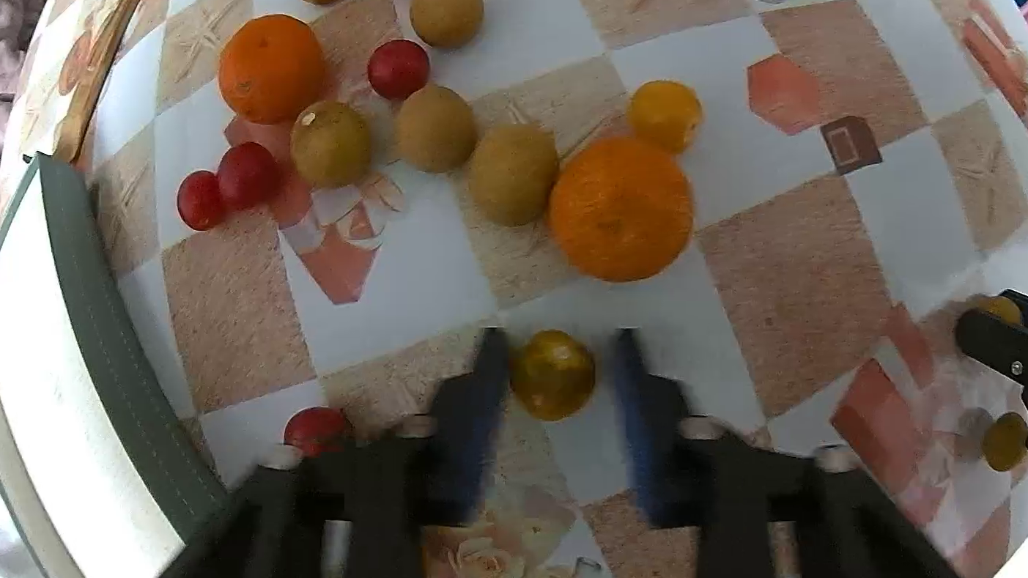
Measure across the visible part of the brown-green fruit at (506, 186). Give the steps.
Actual size ≈ 2.9 cm
Opposite edges: (495, 223), (528, 123)
Size in the image = sqrt((528 - 495)^2 + (223 - 123)^2) = 105 px
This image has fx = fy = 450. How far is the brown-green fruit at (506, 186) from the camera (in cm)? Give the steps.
Depth = focal length * actual size / size in the image = 450 * 2.9 / 105 = 12.4 cm
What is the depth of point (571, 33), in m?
0.146
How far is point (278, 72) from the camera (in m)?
0.117
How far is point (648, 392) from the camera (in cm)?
9.3
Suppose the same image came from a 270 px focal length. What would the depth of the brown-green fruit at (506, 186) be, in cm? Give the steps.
Depth = focal length * actual size / size in the image = 270 * 2.9 / 105 = 7.5 cm
